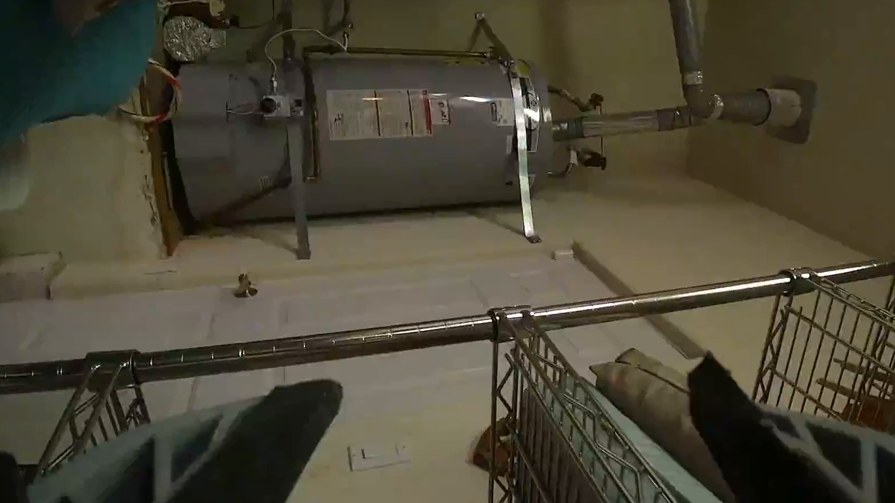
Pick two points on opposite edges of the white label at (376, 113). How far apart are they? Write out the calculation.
True size ≈ 37.4 cm
Opposite edges: (328, 115), (430, 112)
Apparent size = √((430 − 328)² + (115 − 112)²) = 102 px
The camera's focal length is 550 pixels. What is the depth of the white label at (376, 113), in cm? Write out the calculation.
Distance from the camera = focal length × true size / apparent size = 550 × 37.4 / 102 = 201.7 cm
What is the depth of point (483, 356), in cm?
138.7
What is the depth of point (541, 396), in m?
0.499
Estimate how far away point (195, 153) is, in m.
1.773
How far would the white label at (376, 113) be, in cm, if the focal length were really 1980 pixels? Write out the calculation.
Distance from the camera = focal length × true size / apparent size = 1980 × 37.4 / 102 = 726.0 cm
